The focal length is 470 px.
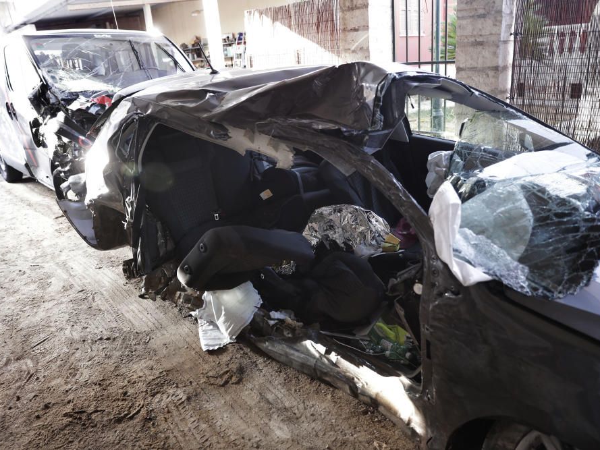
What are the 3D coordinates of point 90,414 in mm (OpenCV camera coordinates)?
(-1076, 973, 2435)

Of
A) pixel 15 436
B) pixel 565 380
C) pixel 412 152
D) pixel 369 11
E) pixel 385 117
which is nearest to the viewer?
pixel 565 380

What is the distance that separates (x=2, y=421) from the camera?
2437 mm

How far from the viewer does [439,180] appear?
2.08 meters

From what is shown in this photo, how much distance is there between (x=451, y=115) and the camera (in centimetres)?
315

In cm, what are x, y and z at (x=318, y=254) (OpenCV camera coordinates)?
(12, 18, 291)

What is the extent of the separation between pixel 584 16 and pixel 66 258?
5.39 m

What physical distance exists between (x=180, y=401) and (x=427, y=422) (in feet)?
4.42

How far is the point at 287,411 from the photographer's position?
7.75 feet

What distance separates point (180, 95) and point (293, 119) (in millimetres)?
737

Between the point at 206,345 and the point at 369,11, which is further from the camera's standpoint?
the point at 369,11

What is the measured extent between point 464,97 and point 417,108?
143 centimetres

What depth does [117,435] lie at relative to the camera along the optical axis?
229 cm

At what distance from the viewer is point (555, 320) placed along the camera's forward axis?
4.37 feet

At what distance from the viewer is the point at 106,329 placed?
10.4ft

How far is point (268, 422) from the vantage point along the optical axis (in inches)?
90.7

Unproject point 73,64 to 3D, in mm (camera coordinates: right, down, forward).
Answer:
(-2397, -1699, 5024)

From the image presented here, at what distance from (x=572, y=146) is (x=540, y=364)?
1.52 meters

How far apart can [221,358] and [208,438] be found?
59 centimetres

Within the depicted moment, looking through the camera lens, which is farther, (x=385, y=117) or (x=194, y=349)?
(x=194, y=349)

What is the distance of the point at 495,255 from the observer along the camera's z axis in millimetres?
1444

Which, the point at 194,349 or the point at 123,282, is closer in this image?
the point at 194,349

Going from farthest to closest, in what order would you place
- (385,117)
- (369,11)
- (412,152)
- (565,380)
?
(369,11) → (412,152) → (385,117) → (565,380)
